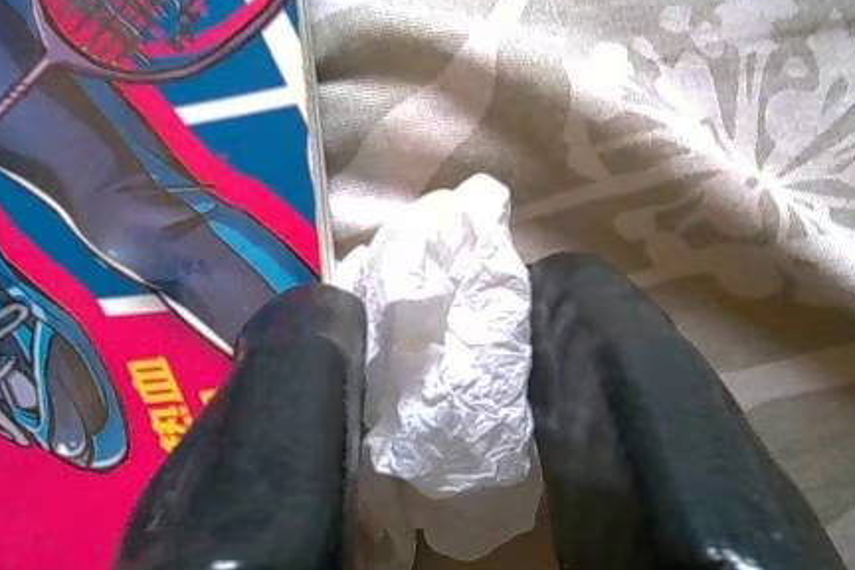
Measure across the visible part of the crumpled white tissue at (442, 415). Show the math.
Actual size: about 5.4 cm
Edge pixels: (428, 194), (452, 557)
Size in the image = sqrt((452 - 428)^2 + (557 - 194)^2) = 364 px
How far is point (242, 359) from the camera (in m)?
0.097
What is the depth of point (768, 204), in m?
0.112
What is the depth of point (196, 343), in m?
0.106
